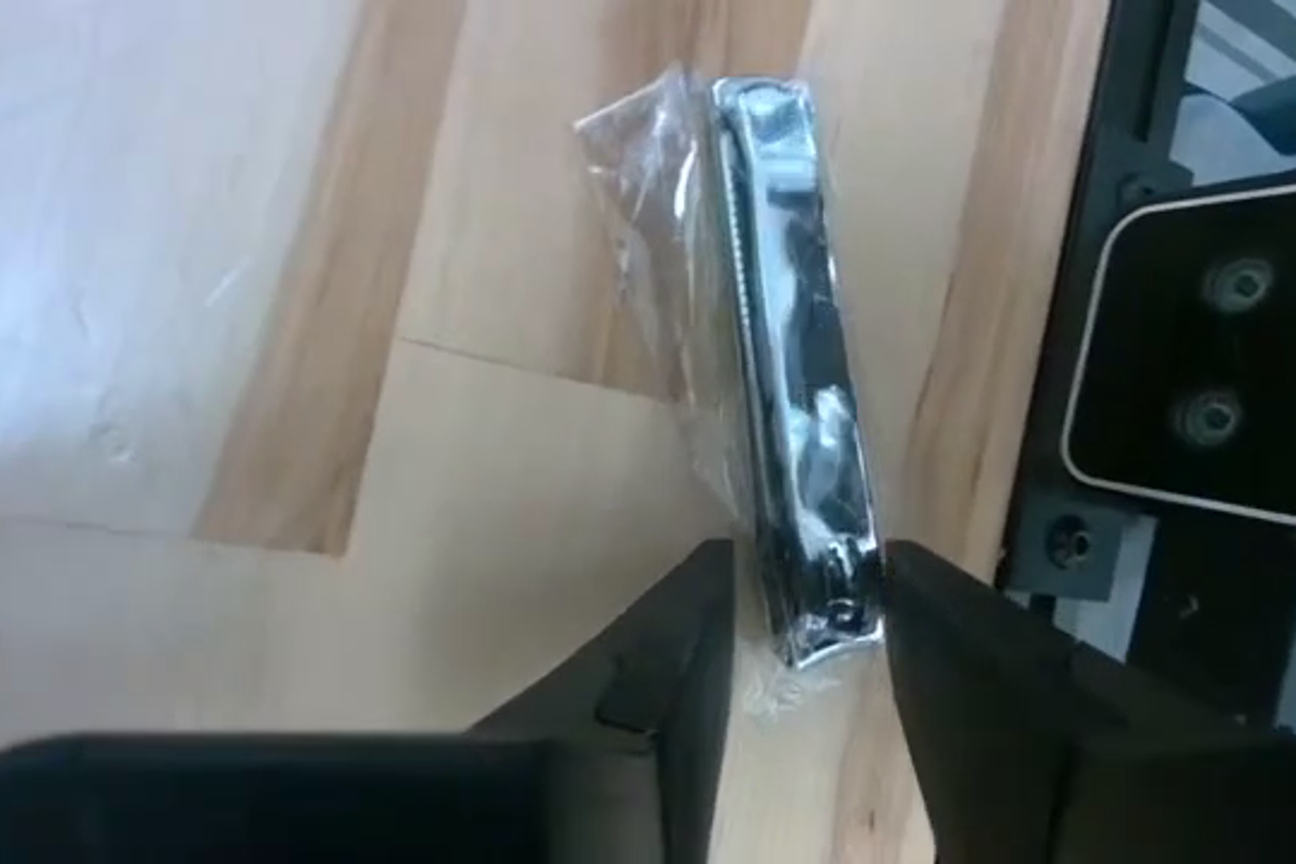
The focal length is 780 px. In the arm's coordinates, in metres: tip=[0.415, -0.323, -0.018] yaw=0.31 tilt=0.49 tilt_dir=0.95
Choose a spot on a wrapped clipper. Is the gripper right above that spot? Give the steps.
Wrapped clipper: at (786, 481)
Going straight down, the gripper lands at: (818, 574)
Offset right in the image: about -0.013 m
Offset up in the image: about 0.016 m
Image right, in the arm's axes = (cos(yaw), sin(yaw)) = (cos(0.31), sin(0.31)) = (0.952, 0.305)
Image up, in the arm's axes = (-sin(yaw), cos(yaw)) = (-0.305, 0.952)
Move = offset right * image right + offset up * image up = -0.013 * (0.952, 0.305) + 0.016 * (-0.305, 0.952) = (-0.017, 0.011) m
New position = tip + move = (0.415, -0.323) + (-0.017, 0.011) = (0.398, -0.312) m
Distance to move = sqrt((-0.017)^2 + 0.011^2) = 0.02025 m
Lined up (within 0.02 m)? 0.02025 >= 0.02, so no
